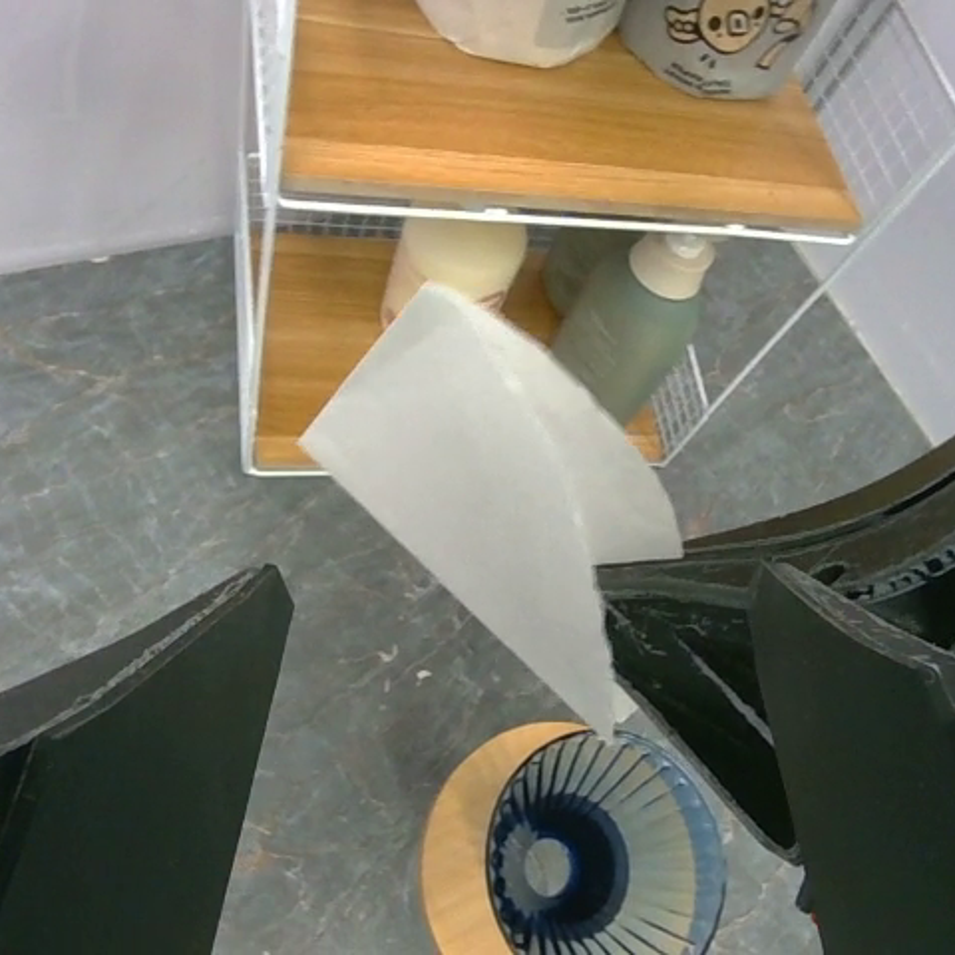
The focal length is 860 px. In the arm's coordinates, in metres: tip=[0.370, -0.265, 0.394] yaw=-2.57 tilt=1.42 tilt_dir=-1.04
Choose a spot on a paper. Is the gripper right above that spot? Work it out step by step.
Paper: pixel (462, 438)
Going straight down, the gripper lands at: (317, 853)
Error right in the picture ≈ -0.008 m, after correcting for the viewing angle (in raw pixels, the point is right of the landing spot)
Error up in the picture ≈ 0.037 m
Picture right, in the arm's axes = (cos(yaw), sin(yaw)) = (cos(-2.57), sin(-2.57)) = (-0.841, -0.541)
Picture up, in the arm's axes = (-sin(yaw), cos(yaw)) = (0.541, -0.841)
Move = error right × picture right + error up × picture up = -0.008 × (-0.841, -0.541) + 0.037 × (0.541, -0.841) = (0.027, -0.027) m
Target = tip + move = (0.370, -0.265) + (0.027, -0.027) = (0.397, -0.292) m
Length of the move = √(0.027² + (-0.027)²) = 0.038 m
Lined up (within 0.02 m)? 0.038 ≥ 0.02, so no
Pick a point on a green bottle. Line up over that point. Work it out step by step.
Green bottle: pixel (633, 319)
Going straight down, the gripper lands at: (317, 853)
Error right in the picture ≈ 0.143 m
Error up in the picture ≈ 0.294 m
Picture right, in the arm's axes = (cos(yaw), sin(yaw)) = (cos(-2.57), sin(-2.57)) = (-0.841, -0.541)
Picture up, in the arm's axes = (-sin(yaw), cos(yaw)) = (0.541, -0.841)
Move = error right × picture right + error up × picture up = 0.143 × (-0.841, -0.541) + 0.294 × (0.541, -0.841) = (0.039, -0.325) m
Target = tip + move = (0.370, -0.265) + (0.039, -0.325) = (0.409, -0.590) m
Length of the move = √(0.039² + (-0.325)²) = 0.327 m
Lined up before moving (within 0.02 m)? 0.327 ≥ 0.02, so no
